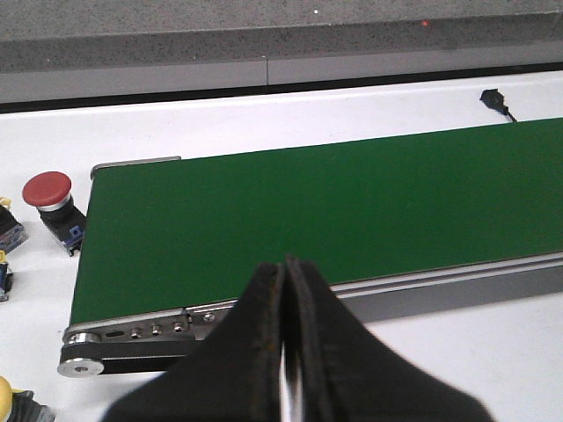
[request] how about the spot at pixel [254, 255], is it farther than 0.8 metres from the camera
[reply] no
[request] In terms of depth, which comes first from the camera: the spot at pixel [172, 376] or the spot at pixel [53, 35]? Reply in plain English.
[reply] The spot at pixel [172, 376], it seems.
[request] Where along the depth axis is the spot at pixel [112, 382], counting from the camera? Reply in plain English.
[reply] 0.331 metres, roughly.
